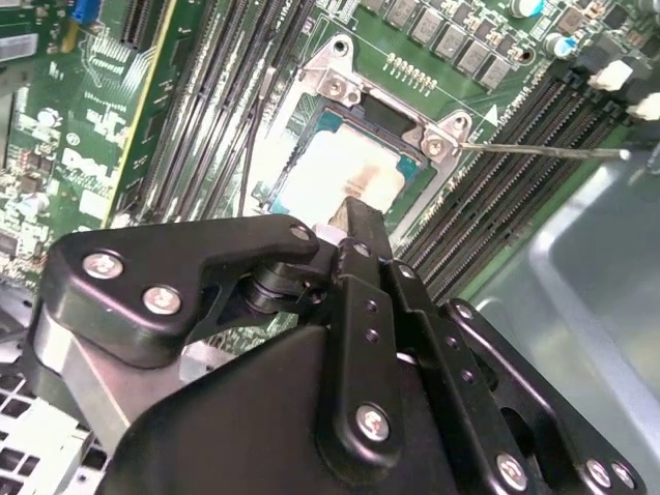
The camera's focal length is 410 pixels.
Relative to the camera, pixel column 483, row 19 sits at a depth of 0.148 metres.
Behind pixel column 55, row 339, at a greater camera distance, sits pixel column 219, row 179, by 0.116 metres.
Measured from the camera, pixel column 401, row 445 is 0.061 metres away.
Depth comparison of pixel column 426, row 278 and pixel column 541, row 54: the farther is pixel column 426, row 278.
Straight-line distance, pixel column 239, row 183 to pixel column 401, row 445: 0.146 metres.
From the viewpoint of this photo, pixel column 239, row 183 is 0.184 metres away.
